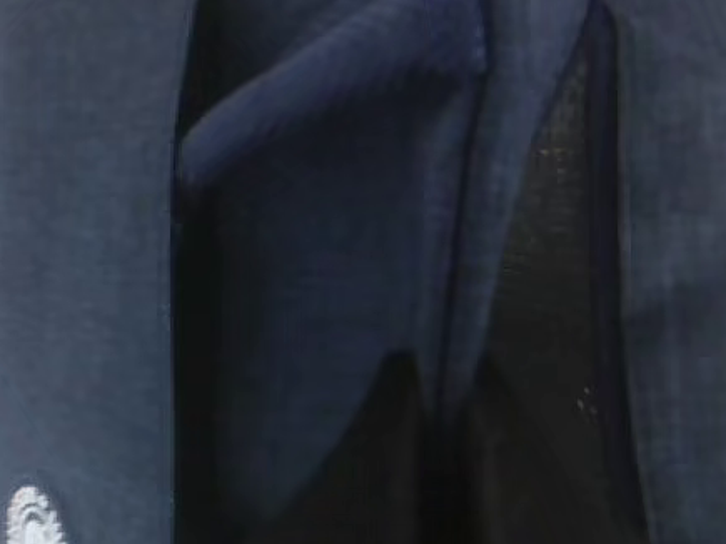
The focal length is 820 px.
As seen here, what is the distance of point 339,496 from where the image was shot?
8.3cm

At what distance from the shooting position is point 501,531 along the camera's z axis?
0.250 feet

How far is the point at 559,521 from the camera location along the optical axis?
0.253 ft

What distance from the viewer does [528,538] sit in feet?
0.245

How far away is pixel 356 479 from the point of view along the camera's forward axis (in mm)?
86

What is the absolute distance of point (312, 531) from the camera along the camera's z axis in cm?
7.7

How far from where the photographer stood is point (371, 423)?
0.320 ft

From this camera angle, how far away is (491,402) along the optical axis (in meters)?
0.100

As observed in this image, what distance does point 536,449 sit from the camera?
0.296 feet
